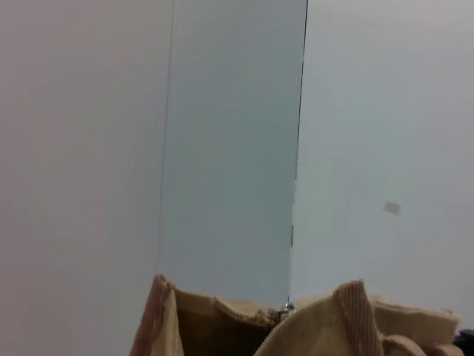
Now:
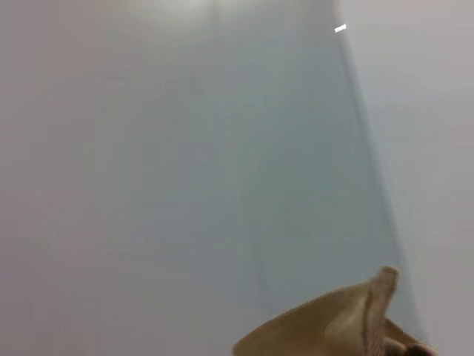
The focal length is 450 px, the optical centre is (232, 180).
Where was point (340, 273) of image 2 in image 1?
[243, 150]
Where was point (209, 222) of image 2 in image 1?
[131, 50]
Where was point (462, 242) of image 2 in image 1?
[357, 158]
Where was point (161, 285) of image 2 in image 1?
[63, 91]
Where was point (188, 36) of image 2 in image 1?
out of view
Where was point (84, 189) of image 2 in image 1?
out of view
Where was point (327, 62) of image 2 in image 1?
out of view
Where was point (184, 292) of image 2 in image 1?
[87, 108]
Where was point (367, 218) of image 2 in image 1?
[285, 111]
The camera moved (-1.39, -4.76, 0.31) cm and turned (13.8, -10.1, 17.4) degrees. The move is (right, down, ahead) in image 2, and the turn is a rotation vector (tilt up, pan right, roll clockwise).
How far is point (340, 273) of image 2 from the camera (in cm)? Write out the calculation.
Match in image 1: (243, 150)
Lens distortion: small
With the camera's turn undone = (243, 150) rotated by (-13.8, 10.1, -17.4) degrees = (330, 244)
Parallax in y = 244 - 273 = -29 px
Pixels from centre = 244 - 180 = 64 px
Depth = (focal length · move down - pixels from centre · move ahead) / parallax = (450 · (-4.76) - 64 · 0.31) / (-29) = (-2142 - 19.84) / (-29) = -2161.84 / (-29) = 74.5 cm
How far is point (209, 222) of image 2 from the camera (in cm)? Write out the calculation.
Match in image 1: (131, 50)
Lens distortion: small
With the camera's turn undone = (131, 50) rotated by (-13.8, 10.1, -17.4) degrees = (197, 184)
Parallax in y = 184 - 222 = -38 px
Pixels from centre = 184 - 180 = 4 px
Depth = (focal length · move down - pixels from centre · move ahead) / parallax = (450 · (-4.76) - 4 · 0.31) / (-38) = (-2142 - 1.24) / (-38) = -2143.24 / (-38) = 56.4 cm
